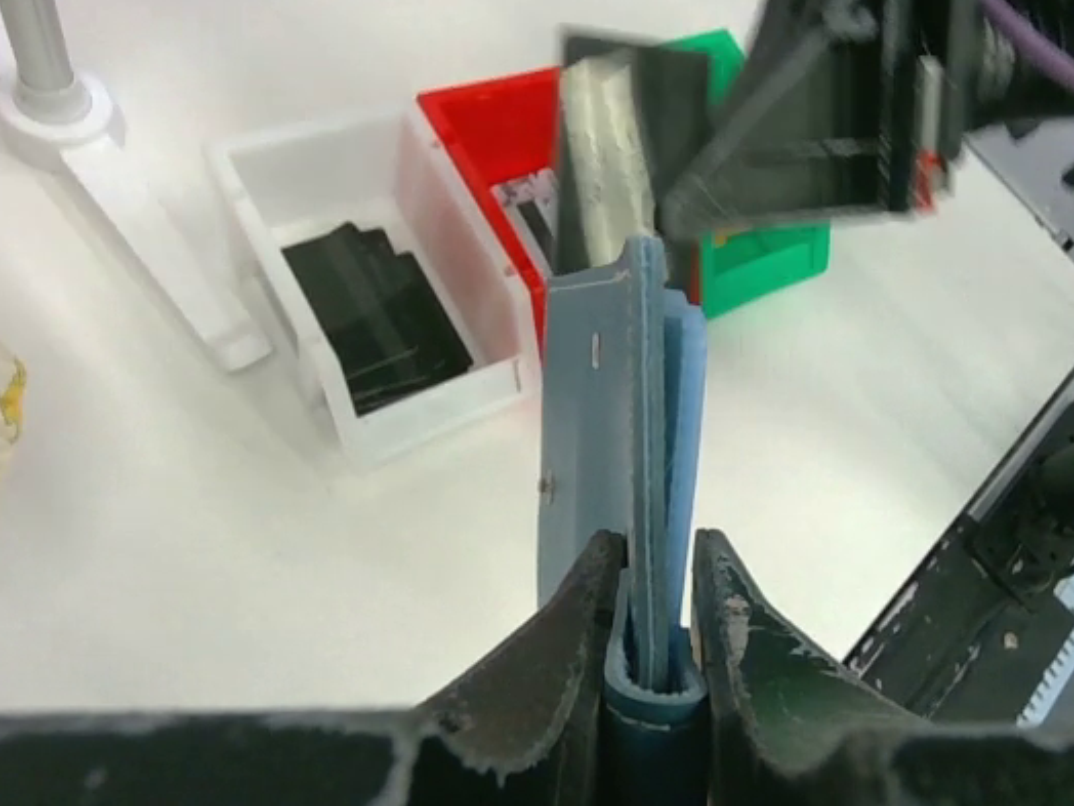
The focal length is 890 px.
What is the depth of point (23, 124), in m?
0.473
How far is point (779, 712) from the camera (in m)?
0.076
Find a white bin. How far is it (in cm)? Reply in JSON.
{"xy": [353, 167], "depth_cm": 52.3}
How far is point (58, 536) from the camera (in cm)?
43.0
